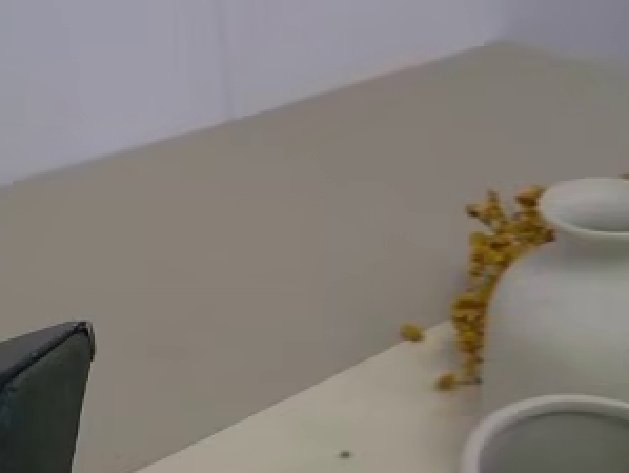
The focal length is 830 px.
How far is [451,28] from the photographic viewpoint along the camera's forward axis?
905mm

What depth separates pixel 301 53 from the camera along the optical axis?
802mm

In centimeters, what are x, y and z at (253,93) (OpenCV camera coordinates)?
(-5.7, -13.3, 78.4)

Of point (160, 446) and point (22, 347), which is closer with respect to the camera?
point (22, 347)

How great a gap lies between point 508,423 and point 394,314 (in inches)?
11.07

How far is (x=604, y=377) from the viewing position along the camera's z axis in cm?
27.5

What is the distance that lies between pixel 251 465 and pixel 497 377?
135 millimetres

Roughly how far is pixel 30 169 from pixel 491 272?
1.371ft

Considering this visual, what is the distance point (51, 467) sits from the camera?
0.281ft

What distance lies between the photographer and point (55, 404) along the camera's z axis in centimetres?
8.8

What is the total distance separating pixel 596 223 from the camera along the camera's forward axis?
0.969 feet

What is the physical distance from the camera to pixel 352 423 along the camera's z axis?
0.40 meters

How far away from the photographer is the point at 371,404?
1.340 ft

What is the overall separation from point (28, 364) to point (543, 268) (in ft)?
0.75

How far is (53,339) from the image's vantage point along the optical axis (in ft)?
0.30

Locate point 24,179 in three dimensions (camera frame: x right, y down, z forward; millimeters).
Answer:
(-238, -46, 676)

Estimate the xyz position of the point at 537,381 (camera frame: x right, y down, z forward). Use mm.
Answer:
(76, 50, 283)

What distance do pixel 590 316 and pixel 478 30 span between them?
0.71m
